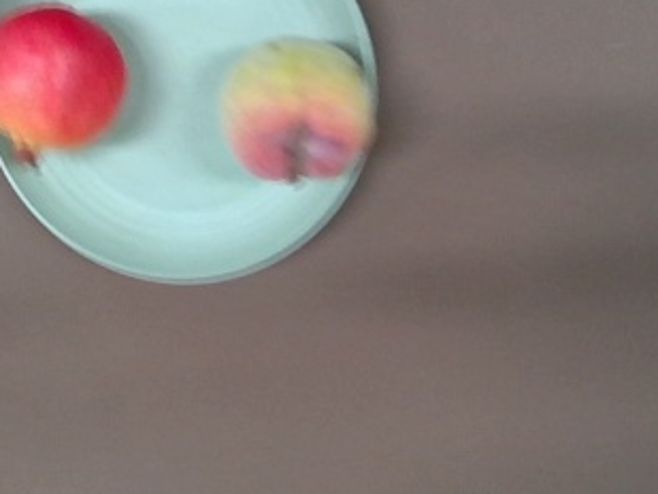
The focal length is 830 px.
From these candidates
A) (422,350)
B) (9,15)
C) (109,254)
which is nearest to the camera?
(9,15)

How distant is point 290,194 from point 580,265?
179mm

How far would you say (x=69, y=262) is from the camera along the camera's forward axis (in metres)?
0.513

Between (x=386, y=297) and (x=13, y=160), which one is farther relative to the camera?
(x=386, y=297)

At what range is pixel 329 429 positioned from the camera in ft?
1.779

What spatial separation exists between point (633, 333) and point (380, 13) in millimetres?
247

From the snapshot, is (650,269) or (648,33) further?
(650,269)

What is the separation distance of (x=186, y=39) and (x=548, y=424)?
328 mm

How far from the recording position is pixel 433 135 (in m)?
0.484

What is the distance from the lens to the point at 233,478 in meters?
0.555

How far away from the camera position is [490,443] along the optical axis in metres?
0.543

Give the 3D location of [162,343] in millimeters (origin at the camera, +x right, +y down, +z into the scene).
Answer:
(-108, 62, 528)

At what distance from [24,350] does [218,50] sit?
0.235 m

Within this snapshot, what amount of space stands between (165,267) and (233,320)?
59 mm

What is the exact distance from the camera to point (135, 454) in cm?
55.2

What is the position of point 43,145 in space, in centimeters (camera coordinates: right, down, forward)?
(-15.6, -5.5, 43.8)

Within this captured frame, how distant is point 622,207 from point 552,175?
0.150 ft

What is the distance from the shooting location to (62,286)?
0.518 m

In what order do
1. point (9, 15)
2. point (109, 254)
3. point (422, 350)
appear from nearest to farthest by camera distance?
point (9, 15) < point (109, 254) < point (422, 350)

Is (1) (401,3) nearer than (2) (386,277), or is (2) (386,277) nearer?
(1) (401,3)

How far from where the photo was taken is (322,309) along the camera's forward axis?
1.700 ft

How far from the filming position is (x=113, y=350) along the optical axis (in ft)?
1.739

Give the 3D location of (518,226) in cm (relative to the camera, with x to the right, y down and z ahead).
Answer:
(11.2, -1.2, 49.9)
